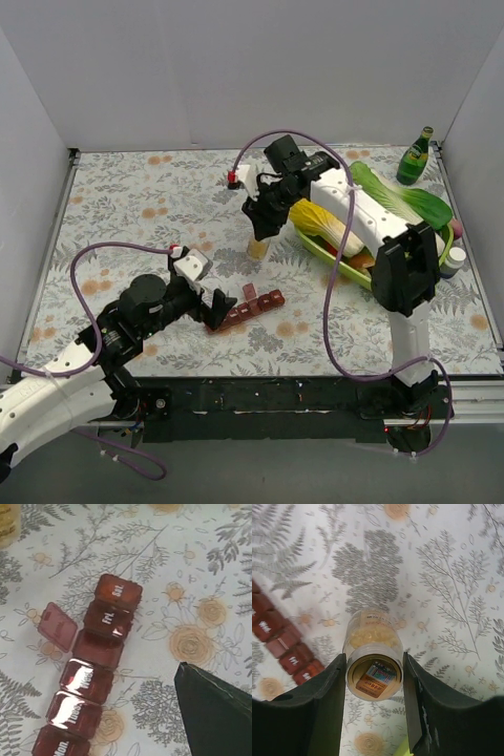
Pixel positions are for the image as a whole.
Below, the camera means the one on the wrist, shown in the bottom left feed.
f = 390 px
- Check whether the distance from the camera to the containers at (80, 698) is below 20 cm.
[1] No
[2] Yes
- 1
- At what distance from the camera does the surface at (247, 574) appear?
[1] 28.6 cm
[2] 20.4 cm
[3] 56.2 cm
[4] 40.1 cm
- 4
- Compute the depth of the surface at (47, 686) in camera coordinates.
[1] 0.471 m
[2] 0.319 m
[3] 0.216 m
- 2
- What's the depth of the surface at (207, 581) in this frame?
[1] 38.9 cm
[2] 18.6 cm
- 1
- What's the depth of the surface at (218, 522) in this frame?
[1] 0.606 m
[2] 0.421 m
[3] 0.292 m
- 2
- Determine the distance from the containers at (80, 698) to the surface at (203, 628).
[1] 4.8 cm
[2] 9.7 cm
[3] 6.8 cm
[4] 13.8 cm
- 4
